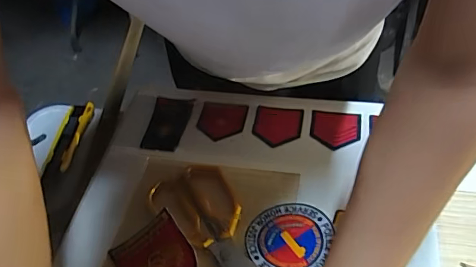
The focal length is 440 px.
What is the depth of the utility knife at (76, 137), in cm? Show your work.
Edges: (92, 102), (60, 169)
Actual span across the view ≈ 10.3 cm
Span in pixels = √((92 − 60)² + (169 − 102)²) = 74 px
Distance = focal length × actual span / span in pixels = 440 × 10.3 / 74 = 61.2 cm
